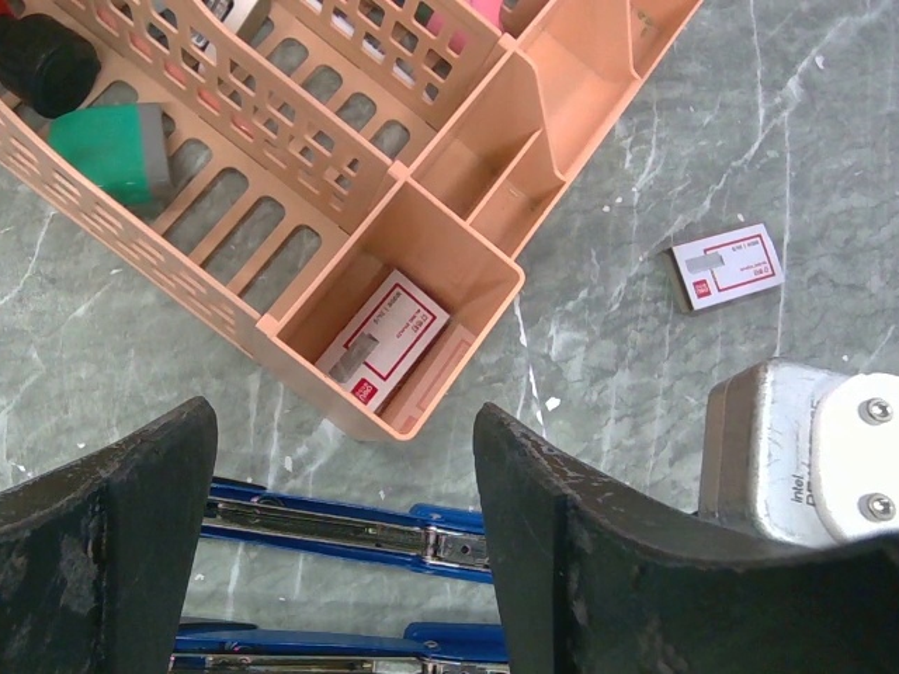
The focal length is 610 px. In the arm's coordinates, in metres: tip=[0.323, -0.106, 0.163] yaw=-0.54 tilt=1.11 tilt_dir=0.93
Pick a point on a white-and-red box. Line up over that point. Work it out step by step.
White-and-red box: pixel (388, 336)
Going straight down, the gripper lands at: (293, 441)
Gap right in the image ≈ 0.043 m
Gap up in the image ≈ 0.051 m
Image right, in the arm's axes = (cos(yaw), sin(yaw)) = (cos(-0.54), sin(-0.54)) = (0.858, -0.514)
Image up, in the arm's axes = (-sin(yaw), cos(yaw)) = (0.514, 0.858)
Move = gap right × image right + gap up × image up = 0.043 × (0.858, -0.514) + 0.051 × (0.514, 0.858) = (0.063, 0.022) m
New position = tip + move = (0.323, -0.106) + (0.063, 0.022) = (0.386, -0.084) m
Length of the move = √(0.063² + 0.022²) = 0.067 m
Lined up before moving (within 0.02 m)? 0.067 ≥ 0.02, so no
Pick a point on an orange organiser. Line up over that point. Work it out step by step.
Orange organiser: pixel (503, 106)
Going straight down, the gripper lands at: (293, 441)
Gap right in the image ≈ 0.087 m
Gap up in the image ≈ 0.155 m
Image right, in the arm's axes = (cos(yaw), sin(yaw)) = (cos(-0.54), sin(-0.54)) = (0.858, -0.514)
Image up, in the arm's axes = (-sin(yaw), cos(yaw)) = (0.514, 0.858)
Move = gap right × image right + gap up × image up = 0.087 × (0.858, -0.514) + 0.155 × (0.514, 0.858) = (0.154, 0.088) m
New position = tip + move = (0.323, -0.106) + (0.154, 0.088) = (0.477, -0.018) m
Length of the move = √(0.154² + 0.088²) = 0.177 m
Lined up before moving (within 0.02 m)? 0.177 ≥ 0.02, so no
